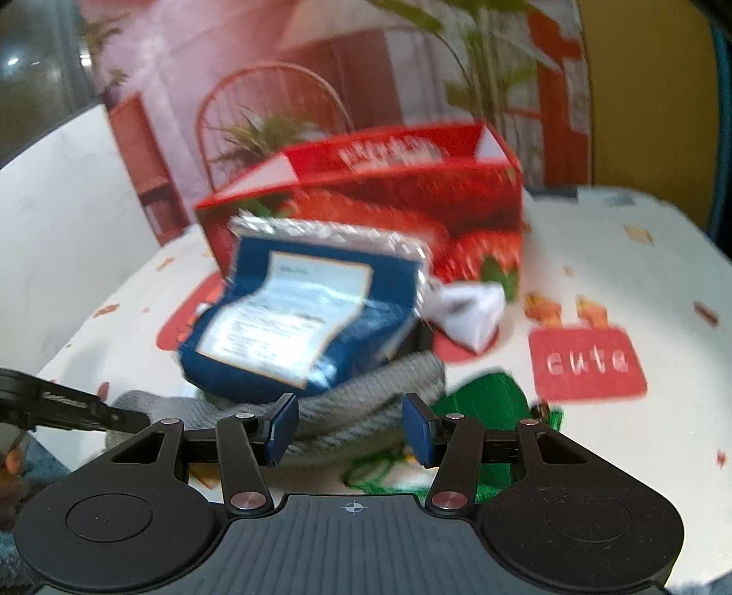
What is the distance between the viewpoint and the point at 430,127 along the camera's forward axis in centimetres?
38.8

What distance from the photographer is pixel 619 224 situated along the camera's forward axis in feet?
1.12

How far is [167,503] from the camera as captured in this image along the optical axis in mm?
50

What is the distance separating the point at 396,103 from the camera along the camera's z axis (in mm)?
574

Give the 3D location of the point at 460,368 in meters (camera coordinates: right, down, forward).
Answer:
(0.081, 0.036, 0.242)

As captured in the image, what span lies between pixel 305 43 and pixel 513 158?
0.56m

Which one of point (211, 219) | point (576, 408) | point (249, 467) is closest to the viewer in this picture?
point (249, 467)

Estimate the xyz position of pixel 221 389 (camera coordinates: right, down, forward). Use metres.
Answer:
(-0.086, 0.046, 0.213)

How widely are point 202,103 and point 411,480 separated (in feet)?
2.85

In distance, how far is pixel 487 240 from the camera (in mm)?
249

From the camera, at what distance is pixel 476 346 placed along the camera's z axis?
24.3 cm

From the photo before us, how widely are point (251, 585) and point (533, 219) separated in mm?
469

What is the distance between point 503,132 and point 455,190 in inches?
18.33

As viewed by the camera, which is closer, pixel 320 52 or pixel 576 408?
pixel 576 408

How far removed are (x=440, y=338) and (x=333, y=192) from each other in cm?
14.5

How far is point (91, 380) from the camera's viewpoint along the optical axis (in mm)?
336

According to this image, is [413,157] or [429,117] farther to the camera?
[429,117]

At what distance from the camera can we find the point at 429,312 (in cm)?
26.6

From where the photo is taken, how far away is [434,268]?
0.28 meters

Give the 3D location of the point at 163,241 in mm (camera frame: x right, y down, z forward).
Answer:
(-608, -254, 974)

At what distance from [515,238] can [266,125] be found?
64.7 centimetres

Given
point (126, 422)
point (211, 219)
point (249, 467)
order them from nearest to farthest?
point (249, 467), point (126, 422), point (211, 219)

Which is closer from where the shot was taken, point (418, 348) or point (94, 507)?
point (94, 507)
